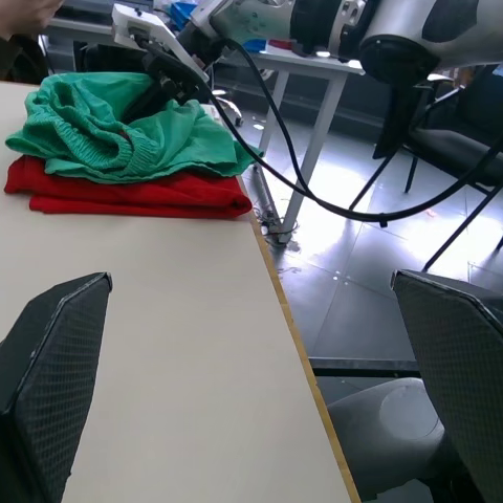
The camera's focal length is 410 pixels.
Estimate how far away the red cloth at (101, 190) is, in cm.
37.7
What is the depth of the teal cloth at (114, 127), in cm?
40.2
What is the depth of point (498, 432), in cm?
6.6
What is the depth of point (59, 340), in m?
0.069
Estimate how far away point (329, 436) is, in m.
0.233
